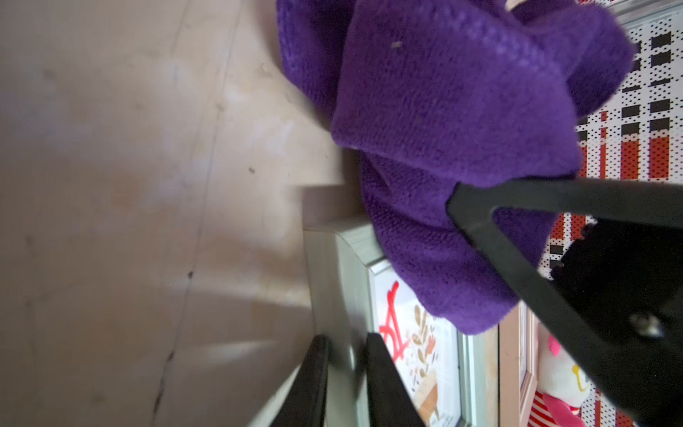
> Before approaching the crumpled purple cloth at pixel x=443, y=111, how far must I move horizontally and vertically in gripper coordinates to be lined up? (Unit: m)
You'd move 0.027m right and 0.081m up.
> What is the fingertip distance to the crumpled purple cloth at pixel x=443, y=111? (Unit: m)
Around 0.086m, I'd say.
